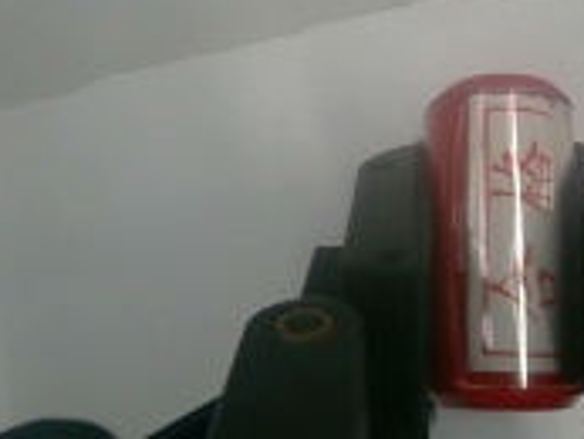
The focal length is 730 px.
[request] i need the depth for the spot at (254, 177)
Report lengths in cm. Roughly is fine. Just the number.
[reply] 14
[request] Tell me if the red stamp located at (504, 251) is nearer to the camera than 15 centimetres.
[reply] yep
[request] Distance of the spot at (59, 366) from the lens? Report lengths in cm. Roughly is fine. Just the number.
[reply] 14
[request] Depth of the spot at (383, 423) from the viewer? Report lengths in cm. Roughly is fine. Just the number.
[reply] 8
